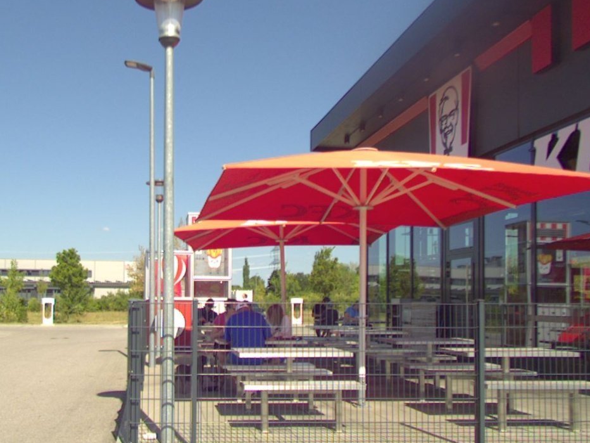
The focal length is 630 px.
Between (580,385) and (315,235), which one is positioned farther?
(315,235)

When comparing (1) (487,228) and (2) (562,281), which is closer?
(1) (487,228)

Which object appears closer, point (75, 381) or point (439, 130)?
point (75, 381)

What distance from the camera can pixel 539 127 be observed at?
467 inches

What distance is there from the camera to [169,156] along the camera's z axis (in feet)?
18.4

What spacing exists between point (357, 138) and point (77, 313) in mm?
29096

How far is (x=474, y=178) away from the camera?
8405 mm

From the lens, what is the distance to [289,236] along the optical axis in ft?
40.8

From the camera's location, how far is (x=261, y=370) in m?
8.02

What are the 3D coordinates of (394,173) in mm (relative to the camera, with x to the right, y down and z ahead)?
(1277, -597, 8977)

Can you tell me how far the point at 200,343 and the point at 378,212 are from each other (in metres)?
5.33

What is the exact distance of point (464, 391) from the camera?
31.3 feet

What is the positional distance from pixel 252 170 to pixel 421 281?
1807 inches

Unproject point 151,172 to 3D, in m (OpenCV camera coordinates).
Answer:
(-2.80, -0.96, 12.21)

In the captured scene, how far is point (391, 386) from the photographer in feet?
31.7

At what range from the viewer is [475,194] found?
8.92m

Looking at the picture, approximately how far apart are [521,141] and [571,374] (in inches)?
160

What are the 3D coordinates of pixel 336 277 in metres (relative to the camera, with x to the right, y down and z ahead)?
(3.14, 4.39, 52.29)

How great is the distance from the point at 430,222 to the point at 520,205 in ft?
6.00

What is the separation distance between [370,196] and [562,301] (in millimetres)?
14262

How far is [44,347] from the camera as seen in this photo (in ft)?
64.1

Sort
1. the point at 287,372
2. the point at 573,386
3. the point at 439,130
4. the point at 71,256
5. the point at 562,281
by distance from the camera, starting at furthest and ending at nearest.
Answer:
the point at 71,256 → the point at 562,281 → the point at 439,130 → the point at 573,386 → the point at 287,372

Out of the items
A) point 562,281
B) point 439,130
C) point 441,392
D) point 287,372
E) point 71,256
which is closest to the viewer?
point 287,372
